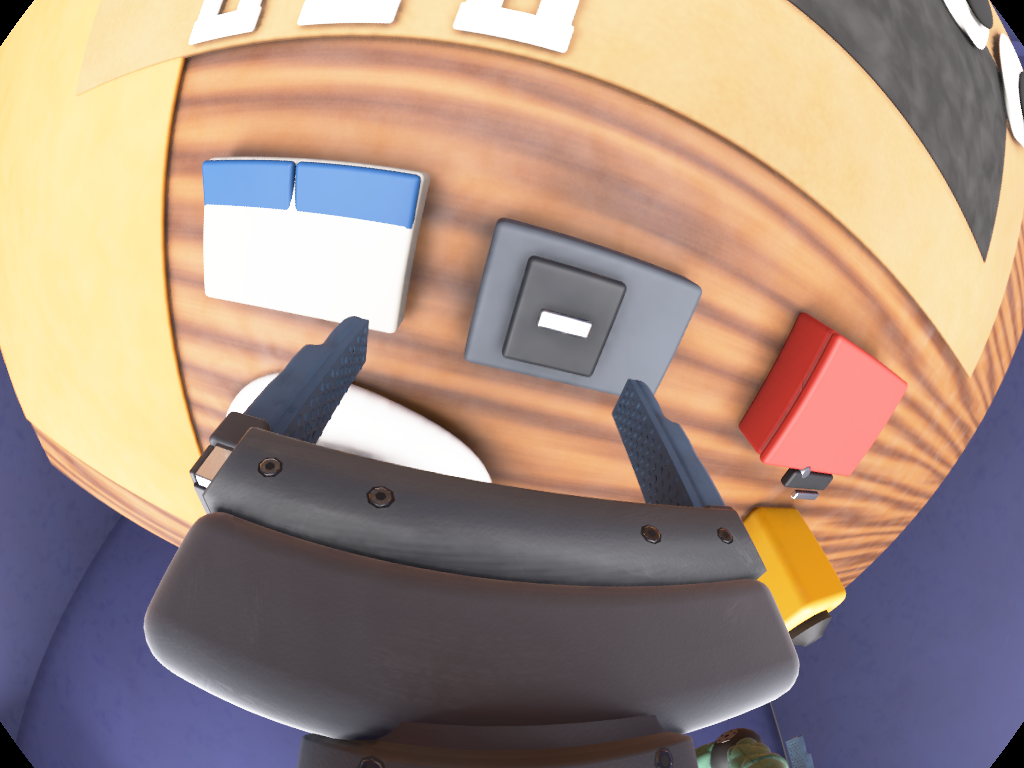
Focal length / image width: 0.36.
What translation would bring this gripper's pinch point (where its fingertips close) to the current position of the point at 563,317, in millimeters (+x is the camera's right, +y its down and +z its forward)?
(31, -26, 25)

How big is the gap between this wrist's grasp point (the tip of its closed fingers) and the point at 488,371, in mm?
84

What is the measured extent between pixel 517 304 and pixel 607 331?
49mm

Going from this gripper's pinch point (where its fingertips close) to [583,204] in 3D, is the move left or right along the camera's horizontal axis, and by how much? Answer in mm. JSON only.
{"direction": "right", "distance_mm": 45}

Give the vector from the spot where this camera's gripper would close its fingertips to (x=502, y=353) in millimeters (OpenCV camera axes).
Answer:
(1, -10, 40)

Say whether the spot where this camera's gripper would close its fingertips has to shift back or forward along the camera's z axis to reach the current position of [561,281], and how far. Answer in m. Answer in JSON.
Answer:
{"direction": "forward", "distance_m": 0.019}

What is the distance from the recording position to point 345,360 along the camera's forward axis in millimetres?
118

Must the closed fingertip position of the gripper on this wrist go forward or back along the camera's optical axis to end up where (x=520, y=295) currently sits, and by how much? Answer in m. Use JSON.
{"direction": "forward", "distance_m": 0.023}

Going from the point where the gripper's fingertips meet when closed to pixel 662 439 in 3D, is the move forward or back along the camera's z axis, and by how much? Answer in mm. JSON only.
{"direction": "back", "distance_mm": 32}

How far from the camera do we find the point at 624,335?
0.197m

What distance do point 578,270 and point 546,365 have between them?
0.174ft

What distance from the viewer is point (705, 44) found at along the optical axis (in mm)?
122

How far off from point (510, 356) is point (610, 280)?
2.53 inches

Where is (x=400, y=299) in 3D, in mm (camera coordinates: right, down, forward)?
(-60, -45, 189)

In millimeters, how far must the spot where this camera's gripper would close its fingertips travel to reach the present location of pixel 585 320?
56

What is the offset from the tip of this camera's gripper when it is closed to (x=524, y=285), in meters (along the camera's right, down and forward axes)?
(0.012, -0.041, 0.020)

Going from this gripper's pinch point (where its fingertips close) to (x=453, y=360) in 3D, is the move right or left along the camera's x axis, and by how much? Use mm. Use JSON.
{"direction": "left", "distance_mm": 31}

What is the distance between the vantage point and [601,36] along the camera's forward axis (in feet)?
0.413

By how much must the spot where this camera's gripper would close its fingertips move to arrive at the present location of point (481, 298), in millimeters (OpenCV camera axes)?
(-10, -37, 32)

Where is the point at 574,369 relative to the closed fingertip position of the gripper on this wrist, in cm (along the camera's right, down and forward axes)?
(3.9, -0.2, 4.4)
